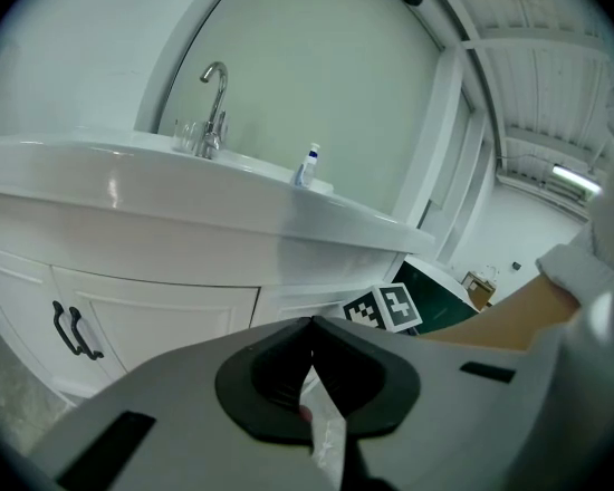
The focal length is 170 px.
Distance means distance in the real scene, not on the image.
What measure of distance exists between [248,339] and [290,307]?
178mm

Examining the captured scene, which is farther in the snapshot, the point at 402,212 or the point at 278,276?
the point at 402,212

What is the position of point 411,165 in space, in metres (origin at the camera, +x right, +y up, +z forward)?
(0.780, 0.594, 1.061)

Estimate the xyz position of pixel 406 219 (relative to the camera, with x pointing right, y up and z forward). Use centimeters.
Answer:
(72.8, 18.9, 111.0)

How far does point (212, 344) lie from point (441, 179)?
2.05 metres

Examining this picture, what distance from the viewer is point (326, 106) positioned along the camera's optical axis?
25.77 inches

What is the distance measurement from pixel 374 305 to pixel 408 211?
45.66 inches

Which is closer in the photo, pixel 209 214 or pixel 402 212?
pixel 209 214

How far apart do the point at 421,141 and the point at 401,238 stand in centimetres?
126.4

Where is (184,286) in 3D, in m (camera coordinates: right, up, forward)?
(-0.142, -0.048, 0.169)

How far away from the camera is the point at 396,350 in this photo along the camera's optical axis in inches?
2.63

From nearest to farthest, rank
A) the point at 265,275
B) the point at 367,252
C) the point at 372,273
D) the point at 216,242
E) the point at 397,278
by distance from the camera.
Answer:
the point at 216,242, the point at 265,275, the point at 367,252, the point at 372,273, the point at 397,278

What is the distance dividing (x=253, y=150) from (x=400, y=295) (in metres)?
0.72

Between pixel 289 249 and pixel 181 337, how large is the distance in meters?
0.21

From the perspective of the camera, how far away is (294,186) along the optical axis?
0.458ft

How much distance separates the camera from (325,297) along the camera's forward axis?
0.28 m

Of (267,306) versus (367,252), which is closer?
(267,306)

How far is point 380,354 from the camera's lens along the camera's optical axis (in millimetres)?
65

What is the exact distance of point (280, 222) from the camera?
0.494 feet

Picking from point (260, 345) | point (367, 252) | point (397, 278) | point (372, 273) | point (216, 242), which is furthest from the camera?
point (397, 278)

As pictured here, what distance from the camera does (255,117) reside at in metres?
0.57

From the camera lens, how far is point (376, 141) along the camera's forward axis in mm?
854

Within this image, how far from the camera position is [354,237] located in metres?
0.21
